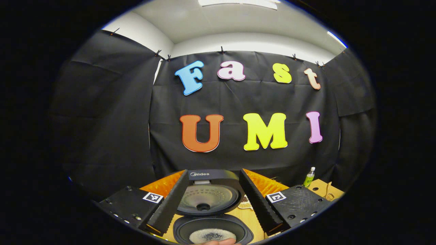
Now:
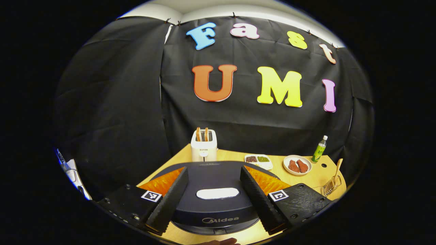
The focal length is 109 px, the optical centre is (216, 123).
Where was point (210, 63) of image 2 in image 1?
[197, 113]
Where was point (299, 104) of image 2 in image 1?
[285, 145]
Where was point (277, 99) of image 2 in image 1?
[263, 144]
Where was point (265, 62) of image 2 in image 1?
[250, 108]
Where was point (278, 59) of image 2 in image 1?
[263, 102]
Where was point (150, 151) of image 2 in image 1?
hidden
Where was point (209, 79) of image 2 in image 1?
[196, 130]
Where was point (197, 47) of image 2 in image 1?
[185, 92]
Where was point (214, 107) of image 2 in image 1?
[202, 156]
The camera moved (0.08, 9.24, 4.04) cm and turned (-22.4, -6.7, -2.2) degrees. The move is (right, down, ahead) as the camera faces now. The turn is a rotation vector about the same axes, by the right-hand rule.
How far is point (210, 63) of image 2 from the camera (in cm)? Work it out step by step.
Same point in image 1: (197, 113)
Lens distortion: too large to triangulate
Depth ≈ 64.9 cm
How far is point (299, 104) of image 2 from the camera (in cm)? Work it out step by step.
Same point in image 1: (285, 145)
Lens distortion: too large to triangulate
Depth ≈ 58.0 cm
